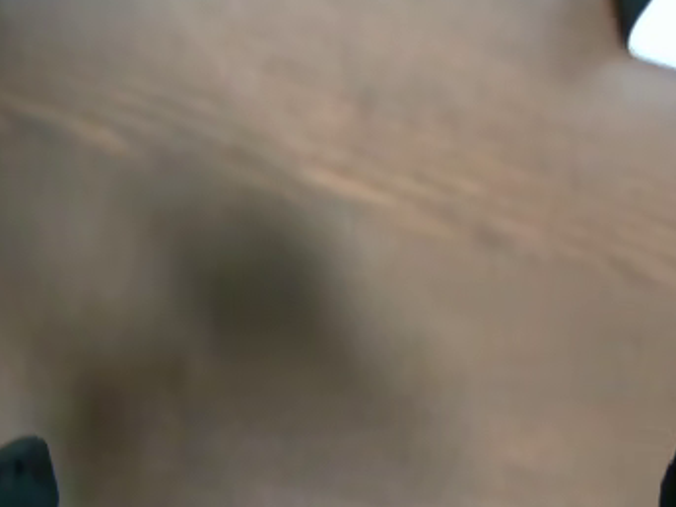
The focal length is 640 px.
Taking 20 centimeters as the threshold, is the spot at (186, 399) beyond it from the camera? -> Yes
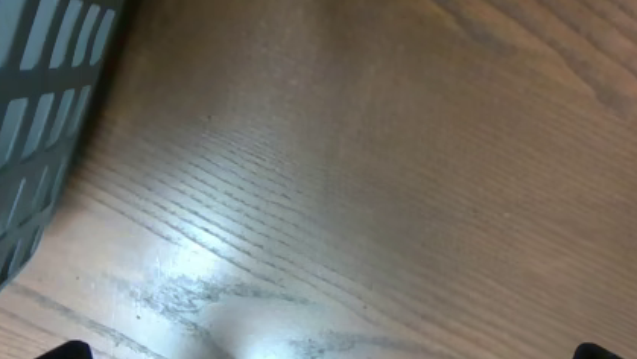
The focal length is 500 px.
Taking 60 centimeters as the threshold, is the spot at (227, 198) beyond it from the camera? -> No
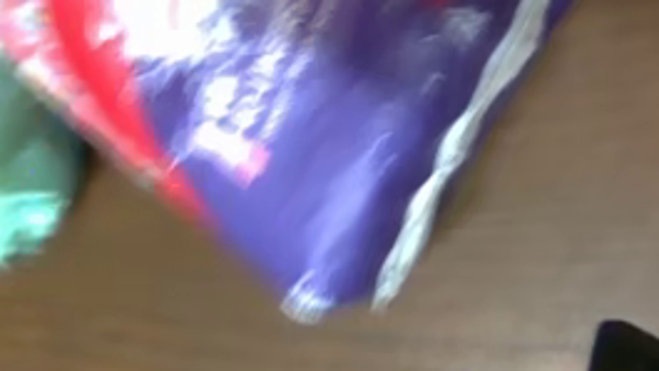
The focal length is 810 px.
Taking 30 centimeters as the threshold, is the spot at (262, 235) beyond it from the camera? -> No
